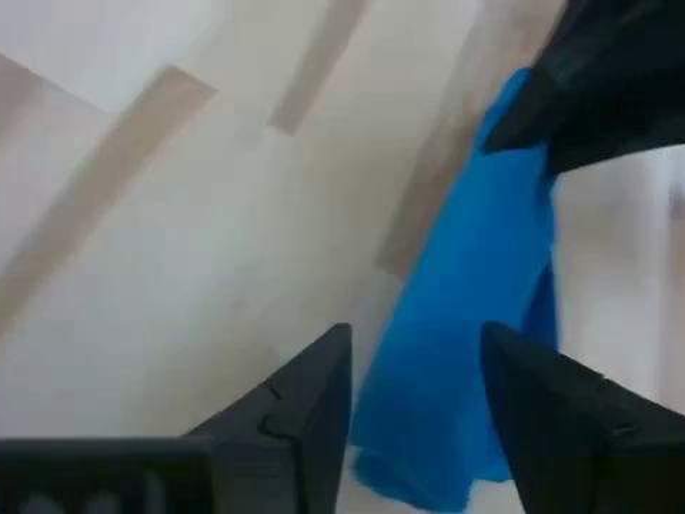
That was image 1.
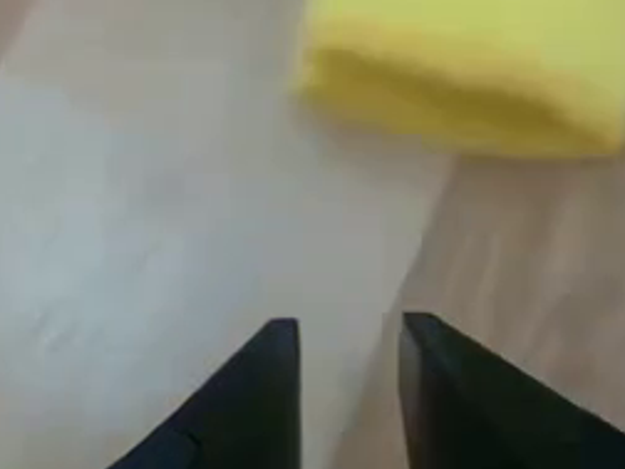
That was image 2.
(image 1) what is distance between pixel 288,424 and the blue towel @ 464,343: 8 cm
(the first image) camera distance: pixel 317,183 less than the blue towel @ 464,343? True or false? False
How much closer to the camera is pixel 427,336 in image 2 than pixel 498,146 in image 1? 7 cm
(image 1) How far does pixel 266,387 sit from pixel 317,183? 9 cm
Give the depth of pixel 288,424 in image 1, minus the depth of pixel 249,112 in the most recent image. -9 cm
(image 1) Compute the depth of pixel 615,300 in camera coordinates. 20 cm
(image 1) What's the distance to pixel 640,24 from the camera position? 13 cm
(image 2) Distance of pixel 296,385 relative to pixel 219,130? 7 cm
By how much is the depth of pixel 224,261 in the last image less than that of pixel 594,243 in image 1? 6 cm
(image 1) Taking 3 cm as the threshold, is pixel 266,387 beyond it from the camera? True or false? True
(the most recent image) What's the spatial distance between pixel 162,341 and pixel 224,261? 2 cm
